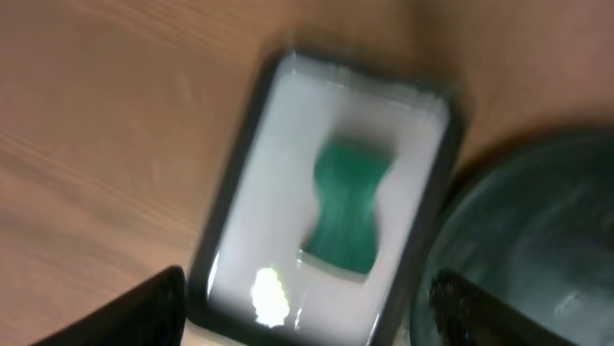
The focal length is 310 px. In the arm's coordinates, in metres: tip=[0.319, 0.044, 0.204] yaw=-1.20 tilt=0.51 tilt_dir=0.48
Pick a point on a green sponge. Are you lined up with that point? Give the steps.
Green sponge: pixel (349, 206)
Where the gripper would land: (321, 221)
Offset right in the picture ≈ 0.025 m
Offset up in the picture ≈ 0.015 m
Picture right, in the arm's axes = (cos(yaw), sin(yaw)) = (cos(-1.20), sin(-1.20)) = (0.362, -0.932)
Picture up, in the arm's axes = (-sin(yaw), cos(yaw)) = (0.932, 0.362)
Move = offset right × picture right + offset up × picture up = 0.025 × (0.362, -0.932) + 0.015 × (0.932, 0.362) = (0.023, -0.018) m
Target = tip + move = (0.319, 0.044) + (0.023, -0.018) = (0.342, 0.026) m
Length of the move = √(0.023² + (-0.018)²) = 0.029 m
Lined up (within 0.02 m)? 0.029 ≥ 0.02, so no
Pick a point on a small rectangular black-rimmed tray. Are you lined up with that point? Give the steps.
Small rectangular black-rimmed tray: pixel (240, 192)
Where the gripper would land: (321, 221)
Offset right in the picture ≈ -0.083 m
Offset up in the picture ≈ 0.026 m
Picture right, in the arm's axes = (cos(yaw), sin(yaw)) = (cos(-1.20), sin(-1.20)) = (0.362, -0.932)
Picture up, in the arm's axes = (-sin(yaw), cos(yaw)) = (0.932, 0.362)
Move = offset right × picture right + offset up × picture up = -0.083 × (0.362, -0.932) + 0.026 × (0.932, 0.362) = (-0.006, 0.087) m
Target = tip + move = (0.319, 0.044) + (-0.006, 0.087) = (0.313, 0.131) m
Length of the move = √((-0.006)² + 0.087²) = 0.087 m
Lined up (within 0.02 m)? 0.087 ≥ 0.02, so no
